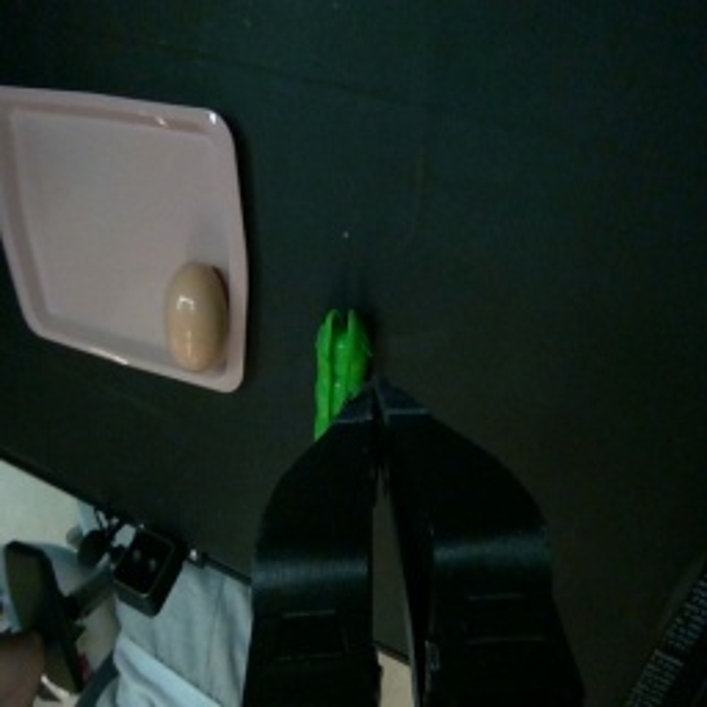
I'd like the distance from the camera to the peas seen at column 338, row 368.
29 centimeters

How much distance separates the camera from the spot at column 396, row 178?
26 centimeters

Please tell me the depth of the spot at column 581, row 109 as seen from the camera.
22 centimeters

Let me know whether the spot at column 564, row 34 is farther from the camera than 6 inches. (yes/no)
yes

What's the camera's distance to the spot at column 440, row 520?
8 centimeters

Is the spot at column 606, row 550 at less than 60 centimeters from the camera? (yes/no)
yes

